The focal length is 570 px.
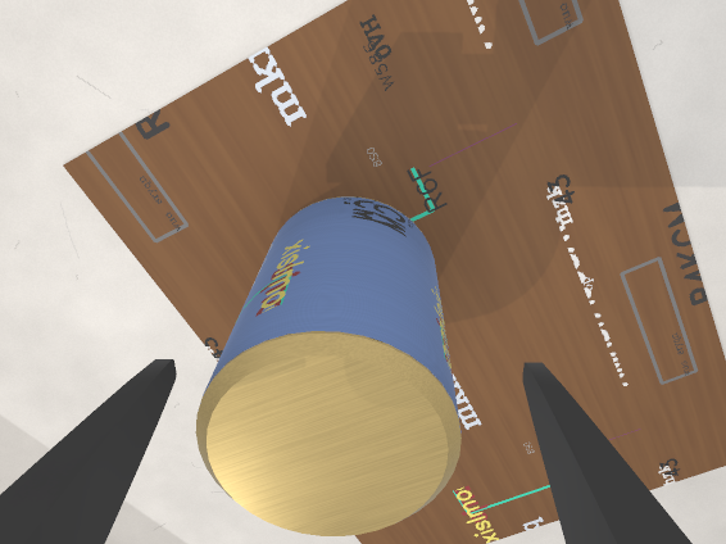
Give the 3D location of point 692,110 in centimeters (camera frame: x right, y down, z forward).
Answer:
(12.8, -6.3, 21.6)

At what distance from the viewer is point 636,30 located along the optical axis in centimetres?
20.4

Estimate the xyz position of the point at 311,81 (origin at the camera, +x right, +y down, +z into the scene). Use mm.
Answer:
(-20, -73, 217)

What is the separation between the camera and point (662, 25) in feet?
0.67

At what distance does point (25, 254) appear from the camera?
0.846ft

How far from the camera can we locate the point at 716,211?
0.23 m

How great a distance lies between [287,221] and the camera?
0.777 ft

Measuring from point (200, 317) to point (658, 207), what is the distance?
8.20 inches

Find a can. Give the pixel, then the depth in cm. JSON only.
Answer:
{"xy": [336, 377], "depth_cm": 14.4}

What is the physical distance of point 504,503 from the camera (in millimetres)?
316

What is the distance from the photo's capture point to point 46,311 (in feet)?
0.89

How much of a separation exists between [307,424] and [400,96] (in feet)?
0.43

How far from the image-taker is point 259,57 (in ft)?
0.70
